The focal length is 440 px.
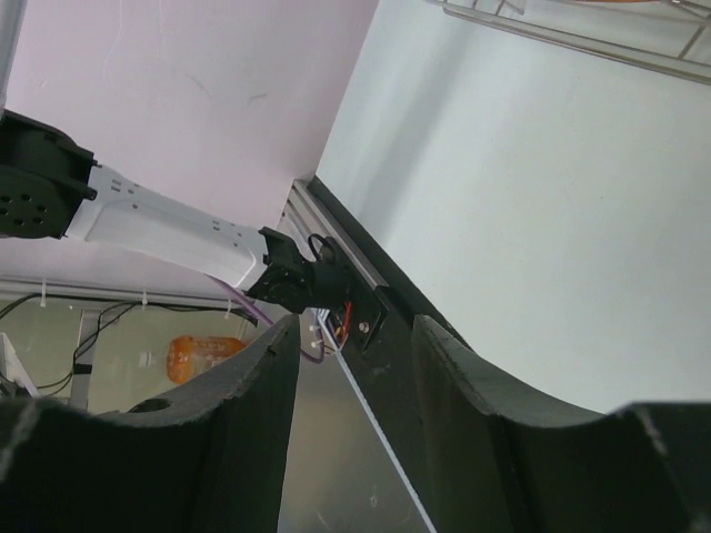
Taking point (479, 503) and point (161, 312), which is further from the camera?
point (161, 312)

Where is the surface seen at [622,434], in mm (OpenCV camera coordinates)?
(22, 14, 36)

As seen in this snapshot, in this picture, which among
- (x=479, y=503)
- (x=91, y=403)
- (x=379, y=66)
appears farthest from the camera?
(x=91, y=403)

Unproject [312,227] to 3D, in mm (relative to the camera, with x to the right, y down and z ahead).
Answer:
(-81, -71, 735)

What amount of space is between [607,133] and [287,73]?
1.787ft

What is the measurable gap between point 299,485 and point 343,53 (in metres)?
0.704

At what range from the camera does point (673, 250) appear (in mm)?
280

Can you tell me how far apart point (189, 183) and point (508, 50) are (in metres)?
0.557

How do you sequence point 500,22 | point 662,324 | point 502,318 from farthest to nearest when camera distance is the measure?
1. point 500,22
2. point 502,318
3. point 662,324

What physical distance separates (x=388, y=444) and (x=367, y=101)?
47.9 cm

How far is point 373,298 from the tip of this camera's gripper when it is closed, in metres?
0.400

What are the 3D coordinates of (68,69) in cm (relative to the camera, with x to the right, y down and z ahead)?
(-41.1, -28.2, 60.4)

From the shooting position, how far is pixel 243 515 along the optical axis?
7.8cm

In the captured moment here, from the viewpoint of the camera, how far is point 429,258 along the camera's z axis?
1.593ft

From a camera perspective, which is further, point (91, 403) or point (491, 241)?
point (91, 403)

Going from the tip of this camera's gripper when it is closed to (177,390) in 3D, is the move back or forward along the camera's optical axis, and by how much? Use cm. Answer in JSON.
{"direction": "back", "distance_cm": 6.6}

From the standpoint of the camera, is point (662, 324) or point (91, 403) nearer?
point (662, 324)

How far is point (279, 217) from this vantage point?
2.825 ft

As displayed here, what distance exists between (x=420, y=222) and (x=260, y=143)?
39.4cm

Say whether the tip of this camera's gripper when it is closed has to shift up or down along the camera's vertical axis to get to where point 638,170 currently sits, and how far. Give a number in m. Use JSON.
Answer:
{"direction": "up", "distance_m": 0.087}

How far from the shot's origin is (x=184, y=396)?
0.255ft

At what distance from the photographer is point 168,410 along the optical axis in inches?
2.65

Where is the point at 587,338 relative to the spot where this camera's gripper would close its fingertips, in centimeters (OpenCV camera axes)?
(17.0, 3.4, 17.1)

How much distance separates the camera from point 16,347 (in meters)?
0.748

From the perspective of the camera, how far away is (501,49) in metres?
0.435

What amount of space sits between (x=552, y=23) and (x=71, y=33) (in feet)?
1.996

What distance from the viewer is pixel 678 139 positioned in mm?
287
